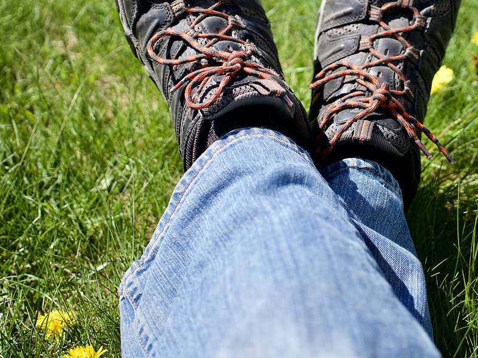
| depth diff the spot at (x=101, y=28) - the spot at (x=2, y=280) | 0.244 m |
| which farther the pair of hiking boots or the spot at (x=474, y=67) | The spot at (x=474, y=67) |
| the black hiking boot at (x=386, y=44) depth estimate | 0.736 m |
